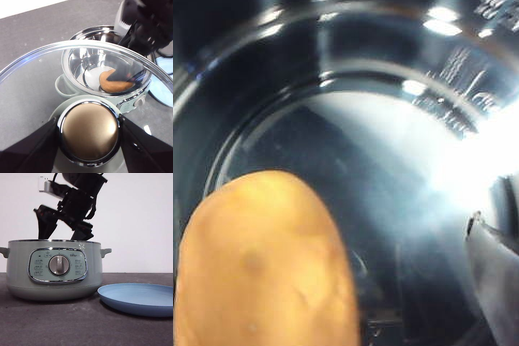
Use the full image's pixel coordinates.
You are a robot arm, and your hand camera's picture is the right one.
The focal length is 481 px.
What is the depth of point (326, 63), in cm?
24.0
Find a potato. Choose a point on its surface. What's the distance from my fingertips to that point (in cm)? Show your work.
Where the fingertips would meet: pixel (299, 231), depth ≈ 13.4 cm
Potato: pixel (264, 284), depth ≈ 13.8 cm
Ahead = object depth − fingertip depth = 13.8 − 13.4 = 0.4 cm
Right of the fingertips ≈ -1.0 cm
Down from the fingertips ≈ 1.6 cm
Straight-line distance = √(ahead² + right² + down²) = √(0.4² + (-1.0)² + 1.6²) = 1.9 cm
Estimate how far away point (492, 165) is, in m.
0.230
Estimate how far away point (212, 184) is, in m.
0.232
